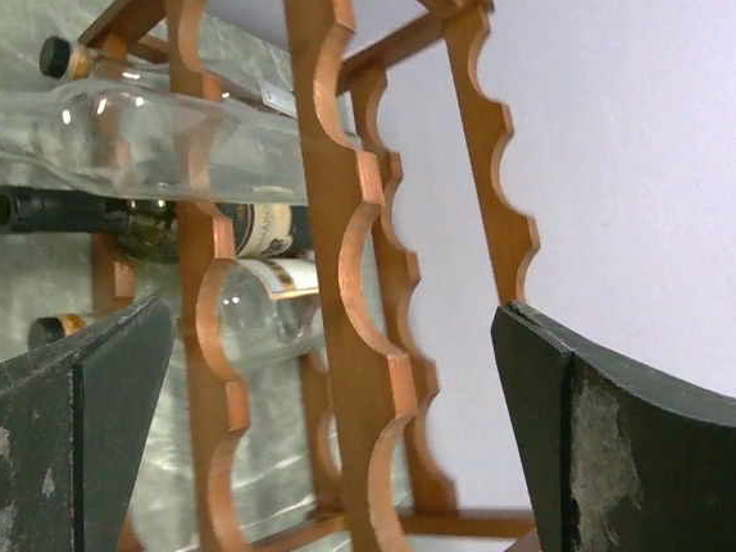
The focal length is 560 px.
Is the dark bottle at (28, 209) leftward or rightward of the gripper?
left
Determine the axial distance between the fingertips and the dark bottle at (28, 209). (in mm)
about 137 millimetres
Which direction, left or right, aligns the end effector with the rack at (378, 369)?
right
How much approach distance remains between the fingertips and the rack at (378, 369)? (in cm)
about 3.1 centimetres
